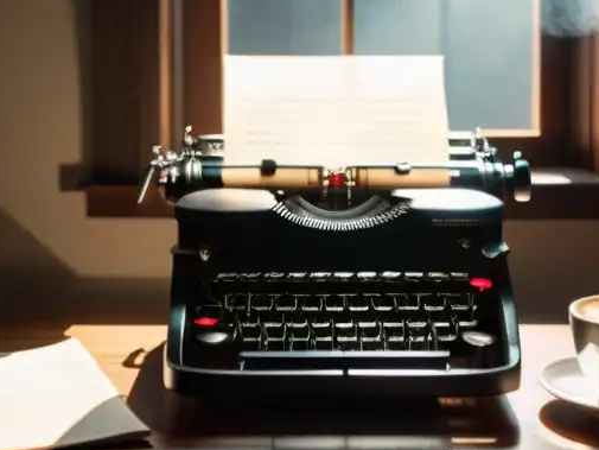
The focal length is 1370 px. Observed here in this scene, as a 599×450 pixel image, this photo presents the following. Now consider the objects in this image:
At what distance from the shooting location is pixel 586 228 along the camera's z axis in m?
2.00

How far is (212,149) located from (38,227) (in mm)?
370

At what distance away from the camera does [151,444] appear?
141 centimetres

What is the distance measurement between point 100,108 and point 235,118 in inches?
13.7

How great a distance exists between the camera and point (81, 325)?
1.87 metres

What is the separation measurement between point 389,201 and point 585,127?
0.55 m

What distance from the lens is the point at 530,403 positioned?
1533 mm

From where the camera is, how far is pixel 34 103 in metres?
2.00

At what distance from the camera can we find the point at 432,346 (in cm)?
154

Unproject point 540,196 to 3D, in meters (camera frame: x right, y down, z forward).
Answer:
(0.35, -0.04, 1.97)

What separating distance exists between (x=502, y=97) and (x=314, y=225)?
2.14 ft

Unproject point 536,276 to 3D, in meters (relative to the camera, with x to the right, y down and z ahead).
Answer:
(0.35, 0.08, 2.01)

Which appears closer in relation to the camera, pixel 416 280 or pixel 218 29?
pixel 416 280

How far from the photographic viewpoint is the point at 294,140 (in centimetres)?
168

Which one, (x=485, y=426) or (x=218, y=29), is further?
(x=218, y=29)

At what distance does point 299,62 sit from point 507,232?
0.46 metres

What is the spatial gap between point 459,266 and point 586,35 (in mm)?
603

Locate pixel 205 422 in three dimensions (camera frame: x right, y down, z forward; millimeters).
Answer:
(-101, 212, 1474)

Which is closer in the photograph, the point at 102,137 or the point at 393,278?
the point at 393,278

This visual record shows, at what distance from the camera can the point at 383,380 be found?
1457mm

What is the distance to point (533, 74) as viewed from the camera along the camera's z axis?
7.00ft
